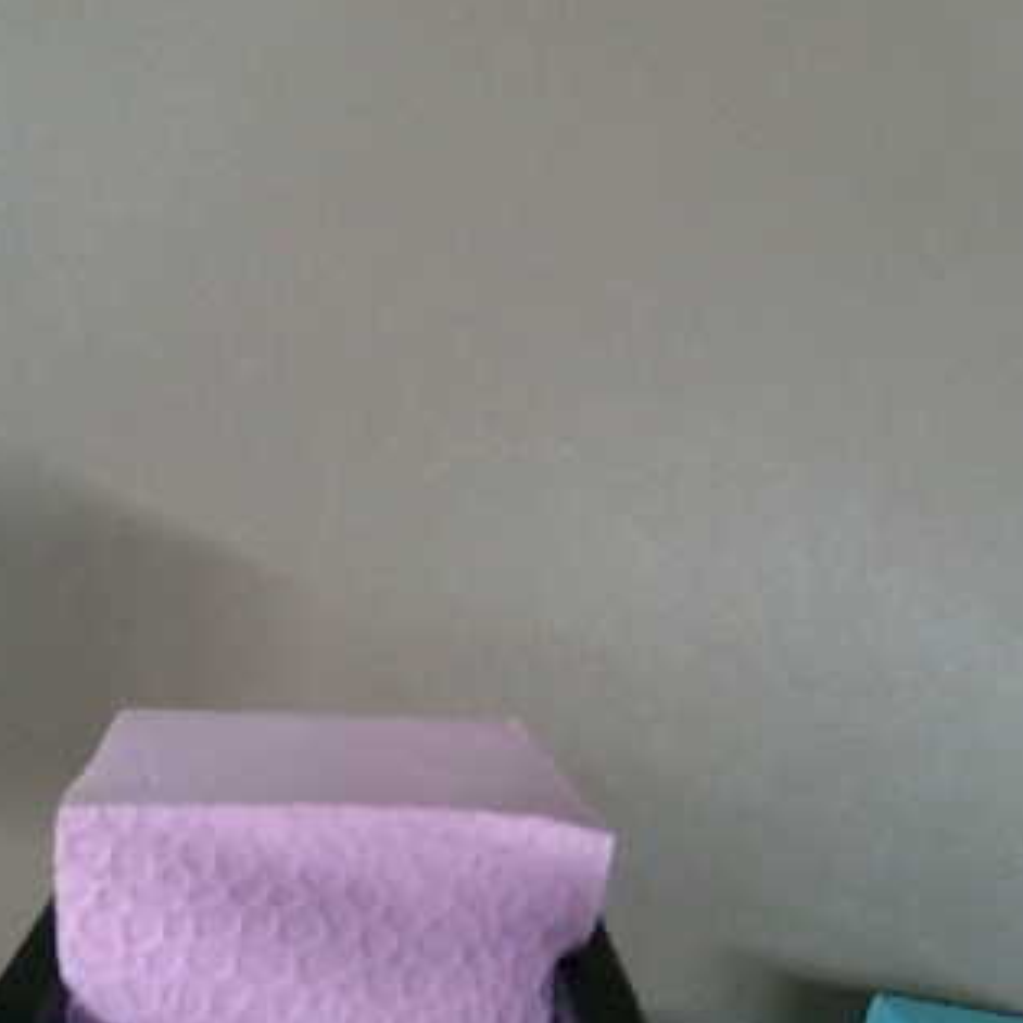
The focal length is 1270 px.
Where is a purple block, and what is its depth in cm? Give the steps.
Location: (320, 913)
Edge pixels: (72, 988), (548, 1000)
Apparent span = √((548 − 72)² + (1000 − 988)²) = 476 px
True span ≈ 4.8 cm
Depth = focal length × true span ÷ apparent span = 1270 × 4.8 ÷ 476 = 12.8 cm
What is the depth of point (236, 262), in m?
0.274
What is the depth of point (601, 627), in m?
0.287
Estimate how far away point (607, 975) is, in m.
0.134
